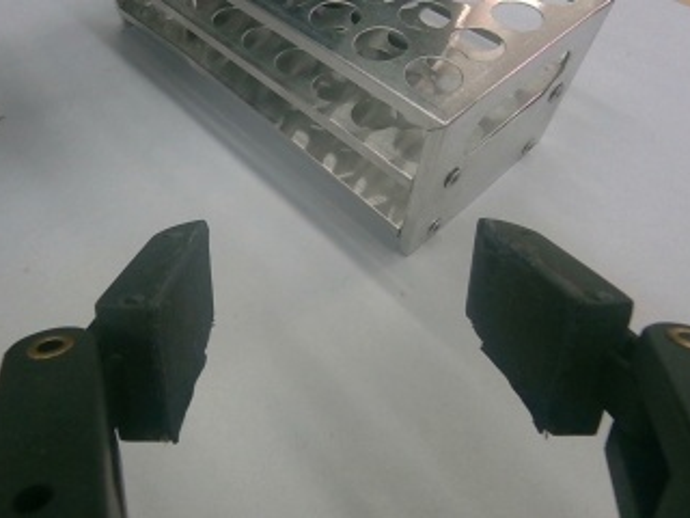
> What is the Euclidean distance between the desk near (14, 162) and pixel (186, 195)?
3.7 inches
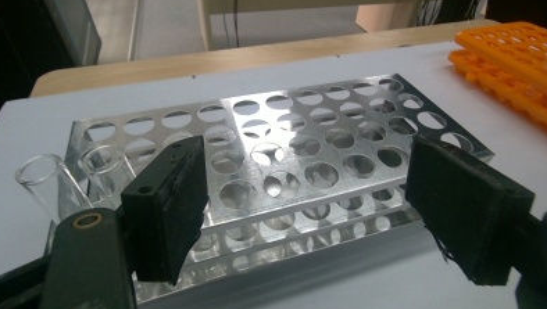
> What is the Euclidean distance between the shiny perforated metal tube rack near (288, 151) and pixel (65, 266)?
5.2 inches
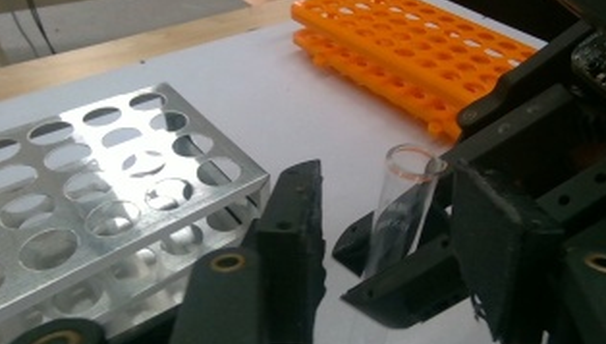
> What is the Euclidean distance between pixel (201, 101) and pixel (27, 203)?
8.1 inches
